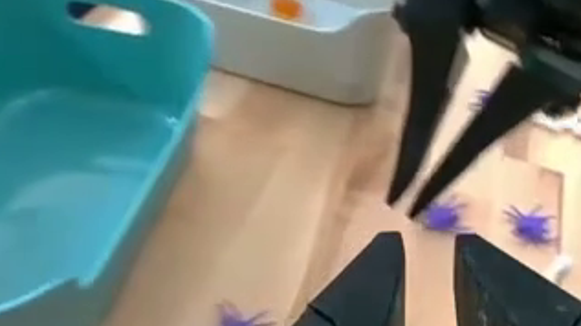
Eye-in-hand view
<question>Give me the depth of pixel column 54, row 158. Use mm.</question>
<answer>~353 mm</answer>
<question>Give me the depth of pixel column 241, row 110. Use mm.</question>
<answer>~396 mm</answer>
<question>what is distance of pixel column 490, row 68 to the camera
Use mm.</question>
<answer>~445 mm</answer>
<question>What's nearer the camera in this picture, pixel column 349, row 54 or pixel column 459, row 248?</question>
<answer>pixel column 459, row 248</answer>
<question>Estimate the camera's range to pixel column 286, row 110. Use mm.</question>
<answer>~399 mm</answer>
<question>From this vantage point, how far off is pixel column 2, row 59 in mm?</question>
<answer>~365 mm</answer>
